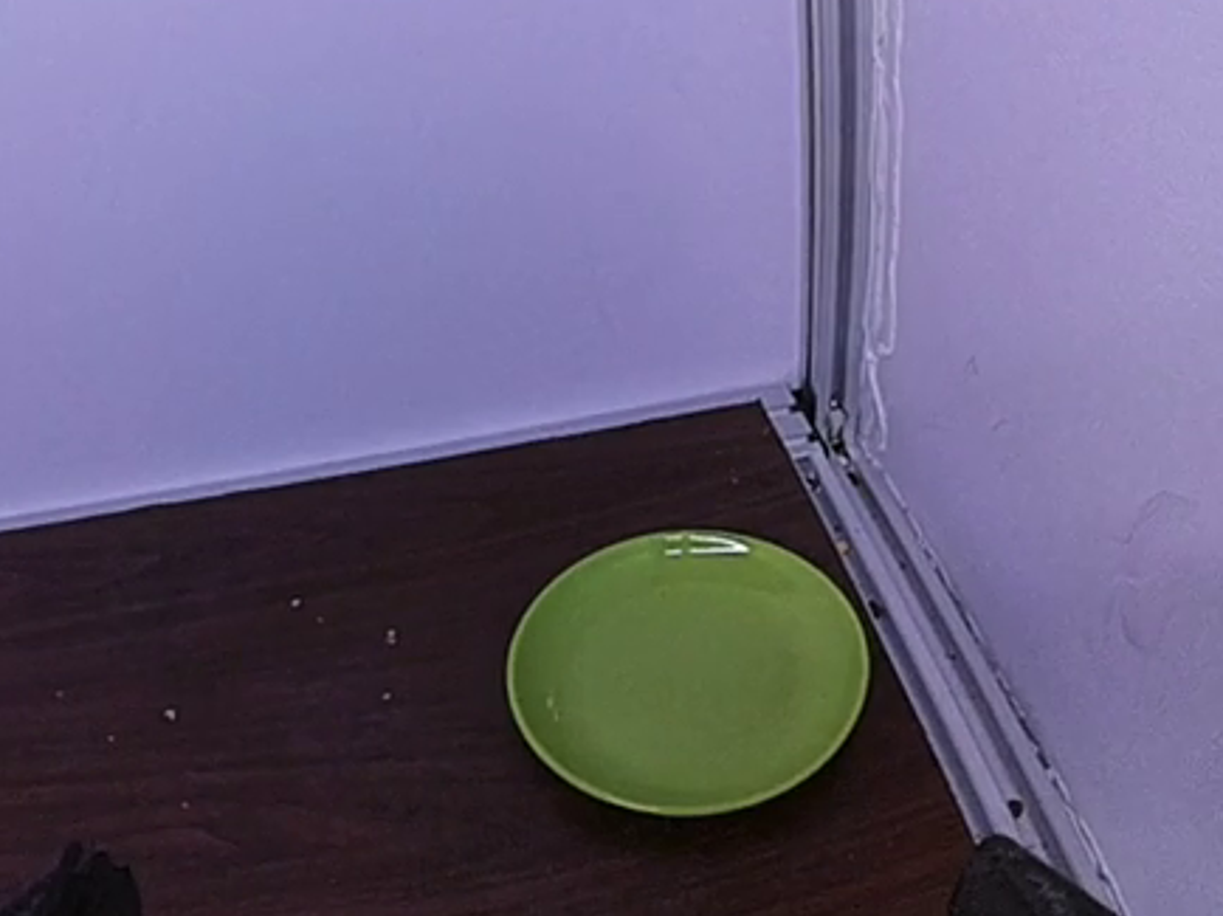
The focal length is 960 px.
- width across the green plate: 147 millimeters
- lens-to-green plate distance: 382 millimeters
